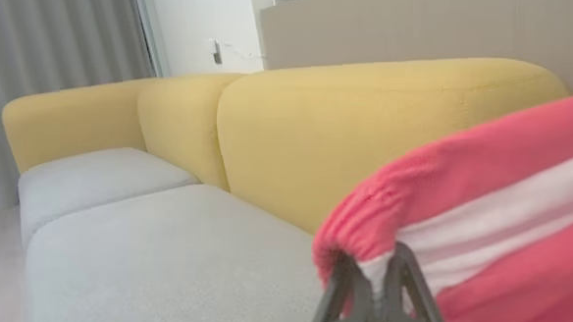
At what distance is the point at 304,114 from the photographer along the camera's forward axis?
1.102 metres

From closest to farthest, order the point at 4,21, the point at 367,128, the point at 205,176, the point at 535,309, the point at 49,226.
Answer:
the point at 535,309 → the point at 367,128 → the point at 49,226 → the point at 205,176 → the point at 4,21

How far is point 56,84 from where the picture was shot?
3.574m

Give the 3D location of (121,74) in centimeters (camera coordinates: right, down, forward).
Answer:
(-115.3, -60.6, 374.9)

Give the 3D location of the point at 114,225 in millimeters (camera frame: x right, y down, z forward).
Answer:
(-431, 168, 1298)

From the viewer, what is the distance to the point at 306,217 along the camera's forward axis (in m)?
1.166

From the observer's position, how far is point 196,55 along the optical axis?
106.99 inches

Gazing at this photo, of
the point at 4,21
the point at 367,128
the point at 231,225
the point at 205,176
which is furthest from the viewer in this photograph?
the point at 4,21

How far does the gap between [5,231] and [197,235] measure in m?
2.262

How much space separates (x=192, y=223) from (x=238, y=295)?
1.495 ft

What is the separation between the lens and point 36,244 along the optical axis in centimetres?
134.4

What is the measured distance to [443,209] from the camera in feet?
0.335

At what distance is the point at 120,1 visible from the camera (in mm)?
3701

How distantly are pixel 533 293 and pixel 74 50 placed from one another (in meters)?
3.878

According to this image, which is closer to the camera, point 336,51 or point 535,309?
point 535,309

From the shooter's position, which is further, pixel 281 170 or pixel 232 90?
pixel 232 90

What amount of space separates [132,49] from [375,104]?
3226 millimetres

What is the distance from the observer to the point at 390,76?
0.872 meters

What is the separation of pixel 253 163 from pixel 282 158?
211mm

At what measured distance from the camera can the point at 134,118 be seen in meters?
2.844

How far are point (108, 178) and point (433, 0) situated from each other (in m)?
1.385

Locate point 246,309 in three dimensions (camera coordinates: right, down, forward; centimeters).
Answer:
(-6.1, 22.9, 73.7)

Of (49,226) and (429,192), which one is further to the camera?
(49,226)
